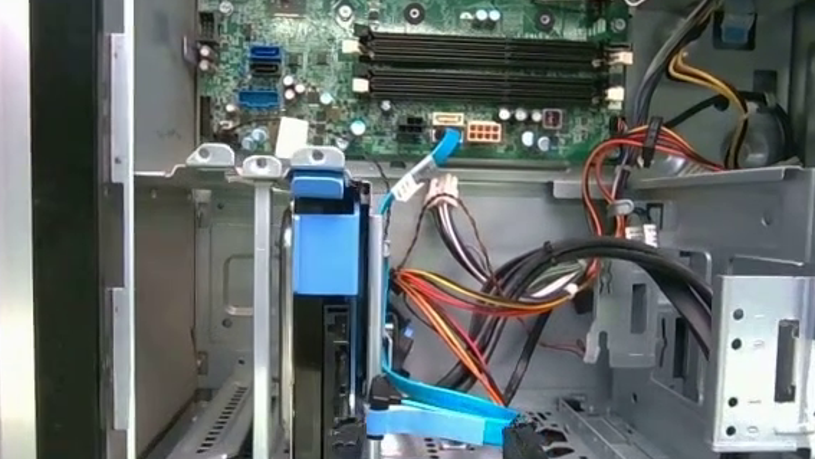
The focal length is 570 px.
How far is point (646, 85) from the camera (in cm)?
31.9
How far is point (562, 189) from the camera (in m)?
0.33
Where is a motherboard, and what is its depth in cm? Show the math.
Location: (371, 17)
Edge pixels: (200, 26), (627, 26)
Apparent size = 627 - 200 = 427 px
Physical size: about 24.0 cm
Distance from the camera = focal length * physical size / apparent size = 570 * 24.0 / 427 = 32.0 cm
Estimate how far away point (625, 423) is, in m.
0.33
